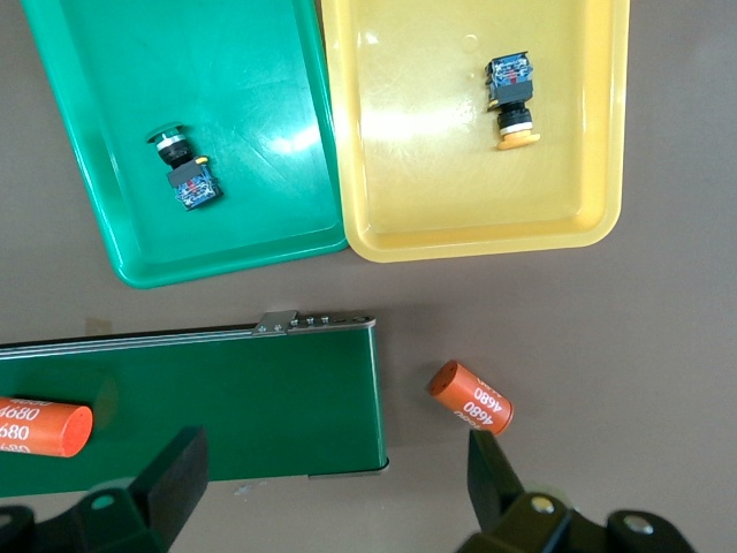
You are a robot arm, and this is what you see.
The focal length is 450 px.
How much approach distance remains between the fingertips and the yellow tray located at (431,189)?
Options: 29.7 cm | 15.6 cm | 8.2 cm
29.7 cm
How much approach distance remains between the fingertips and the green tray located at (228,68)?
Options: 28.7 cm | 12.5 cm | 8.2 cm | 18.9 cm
28.7 cm
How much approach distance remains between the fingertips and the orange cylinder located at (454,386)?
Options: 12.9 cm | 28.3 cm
28.3 cm
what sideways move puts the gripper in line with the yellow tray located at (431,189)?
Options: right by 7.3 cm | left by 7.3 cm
right by 7.3 cm
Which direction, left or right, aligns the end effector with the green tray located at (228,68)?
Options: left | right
left
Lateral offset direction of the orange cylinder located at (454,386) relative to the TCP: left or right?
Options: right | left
right
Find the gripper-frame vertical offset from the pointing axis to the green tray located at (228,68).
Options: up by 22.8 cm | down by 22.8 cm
up by 22.8 cm
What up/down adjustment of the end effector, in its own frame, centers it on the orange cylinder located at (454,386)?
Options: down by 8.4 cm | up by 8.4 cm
down by 8.4 cm
